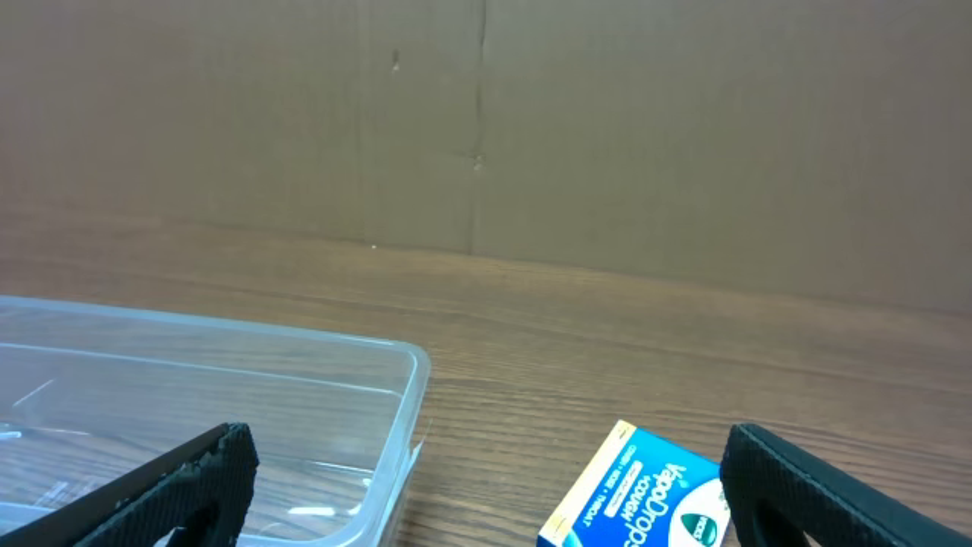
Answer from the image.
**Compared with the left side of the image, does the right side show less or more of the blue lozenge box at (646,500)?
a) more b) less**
a

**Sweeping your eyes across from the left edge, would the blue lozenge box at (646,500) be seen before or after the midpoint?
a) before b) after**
b

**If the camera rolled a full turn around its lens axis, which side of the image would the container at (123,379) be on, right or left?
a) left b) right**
a

